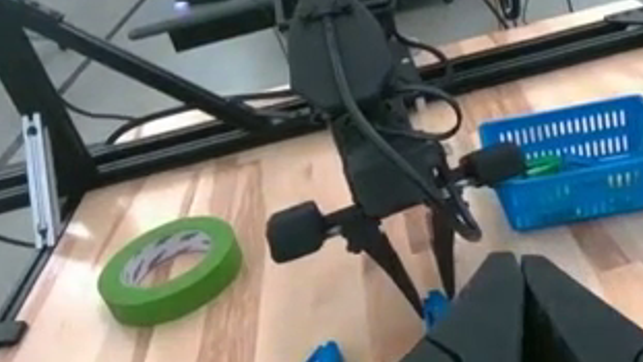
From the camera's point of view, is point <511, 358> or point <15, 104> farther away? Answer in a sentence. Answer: Comparing point <511, 358> and point <15, 104>, the more distant object is point <15, 104>.
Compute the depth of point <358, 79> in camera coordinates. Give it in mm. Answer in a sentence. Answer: Point <358, 79> appears at a camera distance of 390 millimeters.
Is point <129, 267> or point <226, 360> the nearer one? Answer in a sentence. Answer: Of point <226, 360> and point <129, 267>, the one nearer the lens is point <226, 360>.
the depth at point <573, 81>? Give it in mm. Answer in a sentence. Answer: Point <573, 81> has a depth from the camera of 741 millimeters.
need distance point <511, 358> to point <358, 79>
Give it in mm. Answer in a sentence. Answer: The vector from point <511, 358> to point <358, 79> has a length of 332 millimeters.
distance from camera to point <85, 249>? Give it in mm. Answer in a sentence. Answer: From where the picture was taken, point <85, 249> is about 737 millimeters away.
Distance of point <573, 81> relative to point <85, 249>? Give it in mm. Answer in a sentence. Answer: The estimated distance from point <573, 81> to point <85, 249> is 558 millimeters.
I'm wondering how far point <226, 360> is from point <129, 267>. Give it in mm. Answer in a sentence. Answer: The real-world distance between point <129, 267> and point <226, 360> is approximately 160 millimeters.
